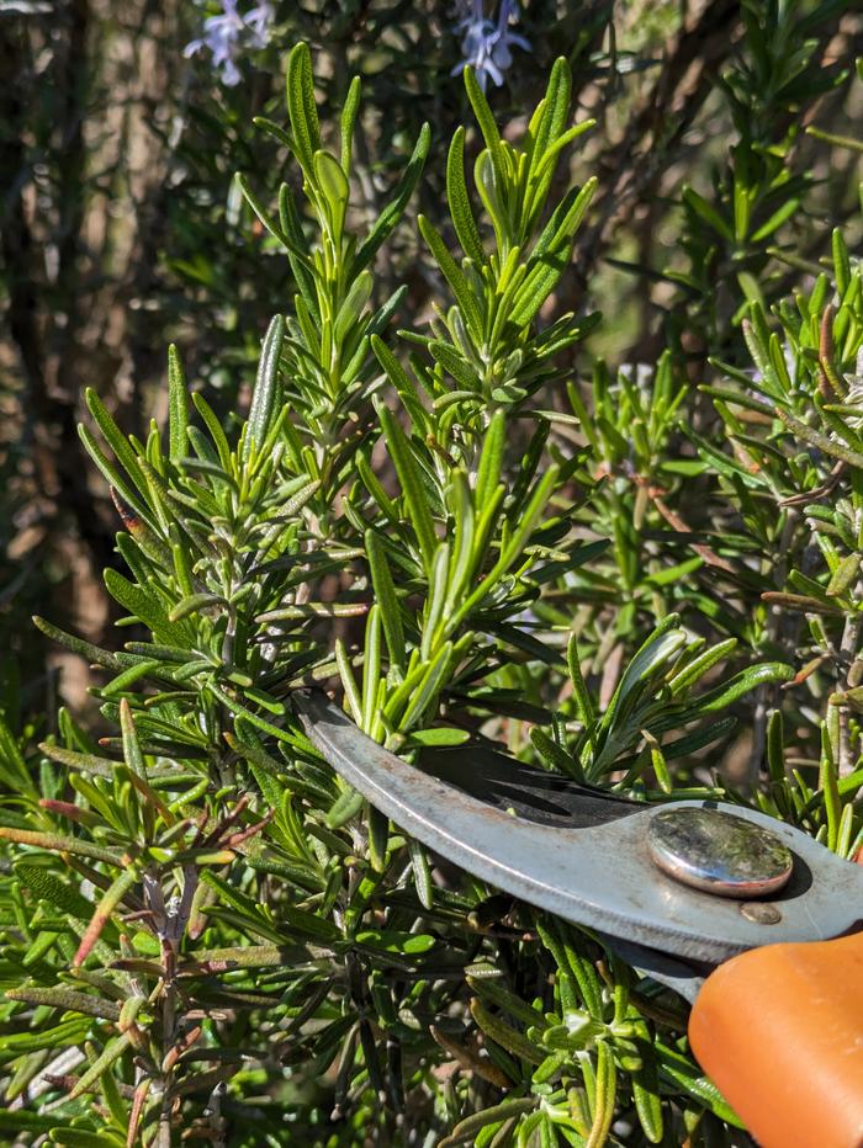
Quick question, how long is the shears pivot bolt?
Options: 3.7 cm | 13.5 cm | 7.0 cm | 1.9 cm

1.9 cm

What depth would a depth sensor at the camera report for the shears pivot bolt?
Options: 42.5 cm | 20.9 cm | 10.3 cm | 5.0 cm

20.9 cm

